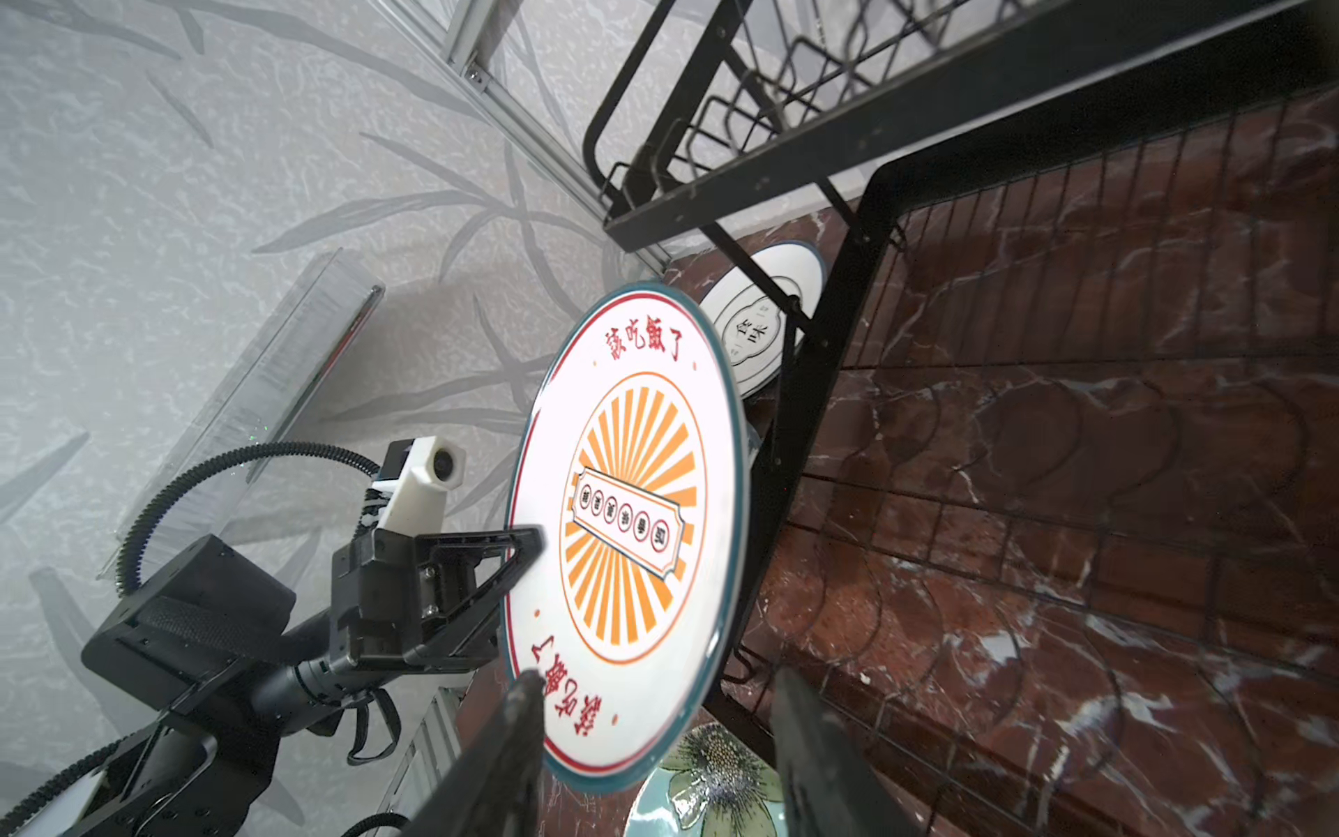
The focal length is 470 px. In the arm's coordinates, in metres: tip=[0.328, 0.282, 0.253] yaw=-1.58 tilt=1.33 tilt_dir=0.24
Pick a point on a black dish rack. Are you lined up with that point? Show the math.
Black dish rack: at (992, 91)
Going straight down, the gripper lands at: (1030, 815)
Error right in the image ≈ 0.108 m (as if seen from straight overhead; perspective puts the point's pixel left of the landing spot)
Error up in the image ≈ 0.101 m
Image right, in the arm's axes = (cos(yaw), sin(yaw)) = (cos(-1.58), sin(-1.58)) = (-0.009, -1.000)
Image up, in the arm's axes = (-sin(yaw), cos(yaw)) = (1.000, -0.009)
Move = error right * image right + error up * image up = 0.108 * (-0.009, -1.000) + 0.101 * (1.000, -0.009) = (0.100, -0.109) m
Goal = tip + move = (0.328, 0.282) + (0.100, -0.109) = (0.428, 0.173) m
Length of the move = sqrt(0.100^2 + (-0.109)^2) = 0.148 m
Lined up (within 0.02 m)? 0.148 >= 0.02, so no
